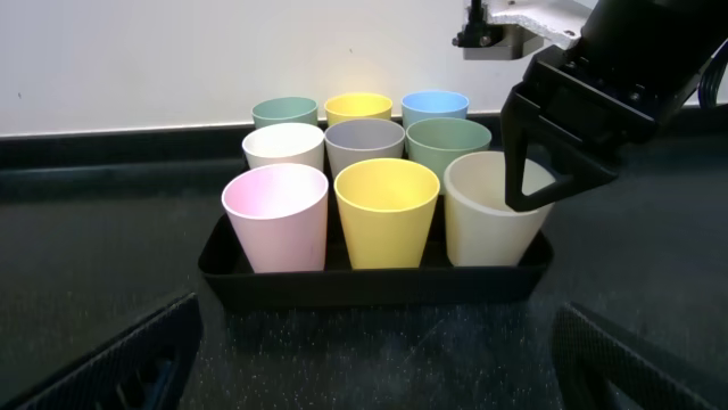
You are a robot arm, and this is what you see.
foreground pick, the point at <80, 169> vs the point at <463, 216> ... the point at <463, 216>
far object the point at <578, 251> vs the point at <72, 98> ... the point at <72, 98>
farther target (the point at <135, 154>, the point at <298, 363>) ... the point at <135, 154>
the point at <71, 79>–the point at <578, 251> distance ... 605 mm
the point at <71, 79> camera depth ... 459 mm
